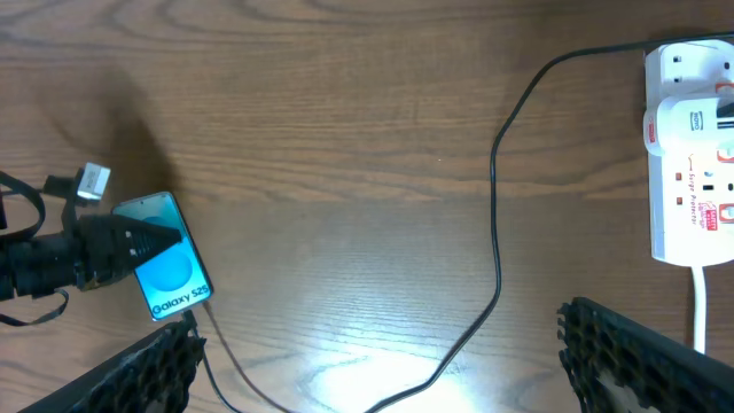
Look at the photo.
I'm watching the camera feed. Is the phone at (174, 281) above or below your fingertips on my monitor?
above
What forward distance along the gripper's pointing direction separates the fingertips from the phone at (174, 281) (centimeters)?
29.3
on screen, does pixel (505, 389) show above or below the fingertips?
below
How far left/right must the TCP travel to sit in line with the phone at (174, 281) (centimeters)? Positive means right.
-22.9
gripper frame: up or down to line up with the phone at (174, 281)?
down
